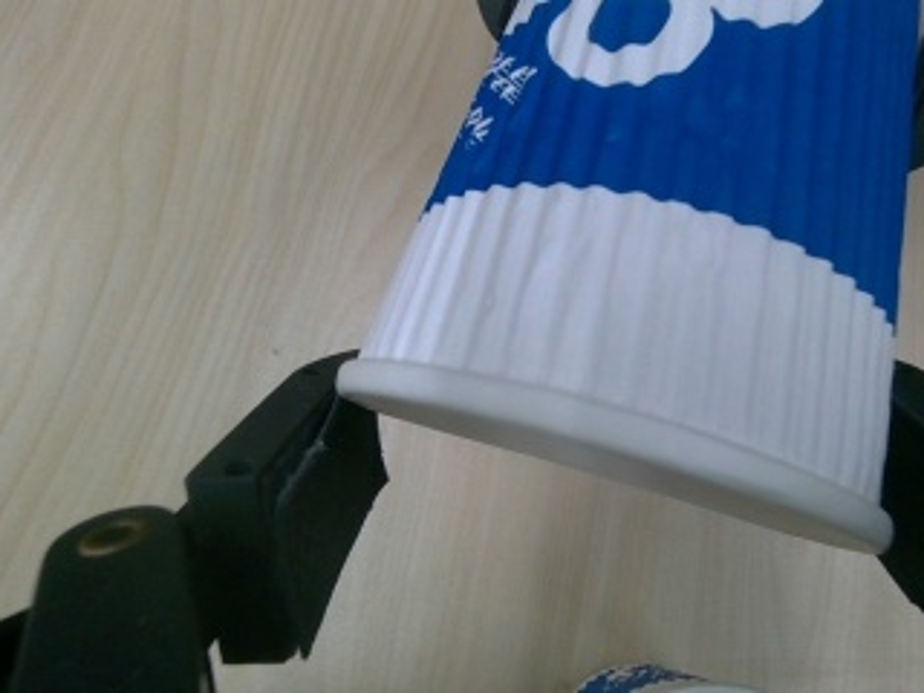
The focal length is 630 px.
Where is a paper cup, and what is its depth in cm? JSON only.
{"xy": [636, 324], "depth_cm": 5.4}
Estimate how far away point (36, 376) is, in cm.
23.3
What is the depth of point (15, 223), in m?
0.251
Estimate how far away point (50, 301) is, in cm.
24.2
